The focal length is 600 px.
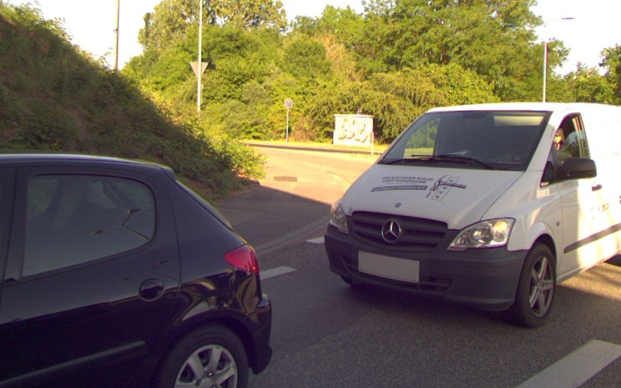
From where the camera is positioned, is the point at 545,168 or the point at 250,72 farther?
the point at 250,72

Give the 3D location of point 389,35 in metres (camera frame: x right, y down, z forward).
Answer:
(7.70, -14.87, 57.87)

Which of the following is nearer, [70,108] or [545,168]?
[545,168]

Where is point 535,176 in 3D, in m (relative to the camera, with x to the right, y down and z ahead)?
(1.86, -0.15, 5.17)

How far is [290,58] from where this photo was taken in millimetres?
49250

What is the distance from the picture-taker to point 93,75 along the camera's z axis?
12.2m

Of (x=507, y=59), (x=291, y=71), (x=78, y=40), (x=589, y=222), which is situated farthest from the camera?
(x=291, y=71)

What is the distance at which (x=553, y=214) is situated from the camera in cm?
521

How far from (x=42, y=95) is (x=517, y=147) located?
842 cm

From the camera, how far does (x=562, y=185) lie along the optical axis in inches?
213

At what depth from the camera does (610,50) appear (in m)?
53.3

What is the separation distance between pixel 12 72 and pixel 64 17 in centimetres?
494

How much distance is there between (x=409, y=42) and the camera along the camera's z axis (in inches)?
2117

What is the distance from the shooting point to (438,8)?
4912 cm

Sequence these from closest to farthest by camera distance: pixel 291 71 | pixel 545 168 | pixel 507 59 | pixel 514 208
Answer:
pixel 514 208 < pixel 545 168 < pixel 507 59 < pixel 291 71

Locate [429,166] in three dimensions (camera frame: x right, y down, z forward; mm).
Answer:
(1078, -248, 5562)

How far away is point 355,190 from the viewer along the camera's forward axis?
5.77m

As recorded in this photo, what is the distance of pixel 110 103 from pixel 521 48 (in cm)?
3874

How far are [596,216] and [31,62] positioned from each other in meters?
10.3

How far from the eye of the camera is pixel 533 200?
16.6ft

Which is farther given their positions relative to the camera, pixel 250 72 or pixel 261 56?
pixel 261 56

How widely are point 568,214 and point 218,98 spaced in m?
44.4

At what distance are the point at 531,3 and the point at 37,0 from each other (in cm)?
4442
